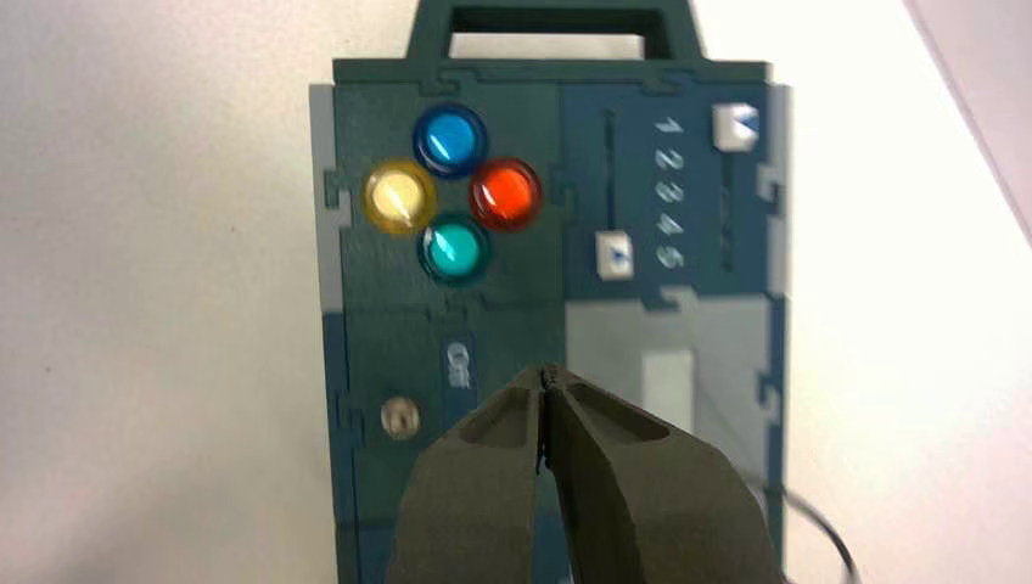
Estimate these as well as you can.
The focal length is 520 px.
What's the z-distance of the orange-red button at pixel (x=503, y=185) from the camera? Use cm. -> The orange-red button at pixel (x=503, y=185) sits about 22.2 cm away.
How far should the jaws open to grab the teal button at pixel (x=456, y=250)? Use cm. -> 2.2 cm, roughly.
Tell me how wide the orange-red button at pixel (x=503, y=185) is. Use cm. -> About 3.1 cm across.
